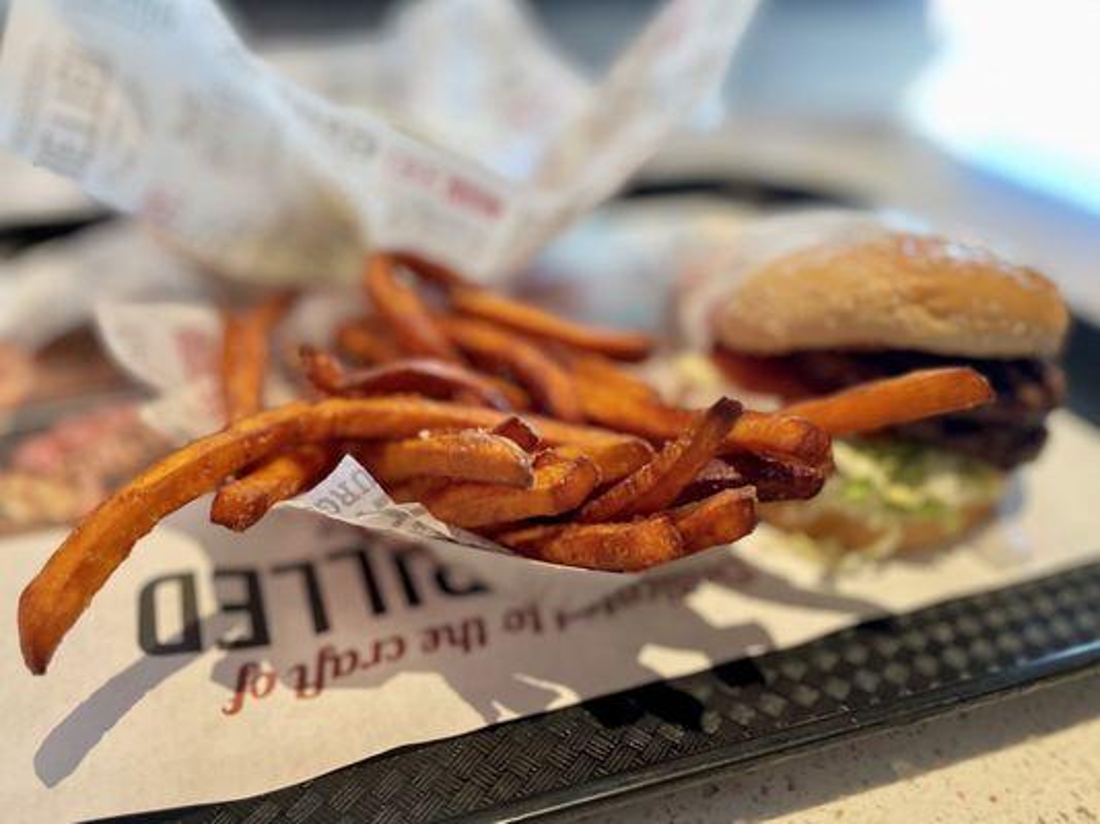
- open gripper how much for the burger in cm?
- 10.1 centimetres
- What is the longest dimension of the sesame seed bun at pixel (892, 303) in cm?
- 9.7 centimetres
- From this vantage point, how far off is the burger patty at pixel (963, 429) in cm?
- 42.2 centimetres
